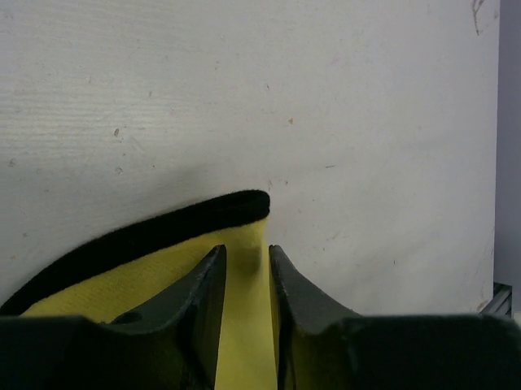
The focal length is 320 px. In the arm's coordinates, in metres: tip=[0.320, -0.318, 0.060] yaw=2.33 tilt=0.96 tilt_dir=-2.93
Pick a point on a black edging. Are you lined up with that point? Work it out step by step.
Black edging: pixel (242, 207)
Where the gripper would land if lowered straight down: (213, 238)
Gap right in the image ≈ 0.019 m
Gap up in the image ≈ 0.017 m
Image right, in the arm's axes = (cos(yaw), sin(yaw)) = (cos(2.33), sin(2.33)) = (-0.688, 0.725)
Image up, in the arm's axes = (-sin(yaw), cos(yaw)) = (-0.725, -0.688)
Move = gap right × image right + gap up × image up = 0.019 × (-0.688, 0.725) + 0.017 × (-0.725, -0.688) = (-0.025, 0.002) m
Goal = tip + move = (0.320, -0.318) + (-0.025, 0.002) = (0.295, -0.316) m
Length of the move = √((-0.025)² + 0.002²) = 0.025 m
Lined up (within 0.02 m)? 0.025 ≥ 0.02, so no
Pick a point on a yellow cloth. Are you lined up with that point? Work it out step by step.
Yellow cloth: pixel (112, 292)
Where the gripper would land if lowered straight down: (213, 238)
Gap right in the image ≈ -0.050 m
Gap up in the image ≈ -0.023 m
Image right, in the arm's axes = (cos(yaw), sin(yaw)) = (cos(2.33), sin(2.33)) = (-0.688, 0.725)
Image up, in the arm's axes = (-sin(yaw), cos(yaw)) = (-0.725, -0.688)
Move = gap right × image right + gap up × image up = -0.050 × (-0.688, 0.725) + (-0.023) × (-0.725, -0.688) = (0.051, -0.020) m
Goal = tip + move = (0.320, -0.318) + (0.051, -0.020) = (0.371, -0.338) m
Length of the move = √(0.051² + (-0.020)²) = 0.055 m
Lined up (within 0.02 m)? 0.055 ≥ 0.02, so no
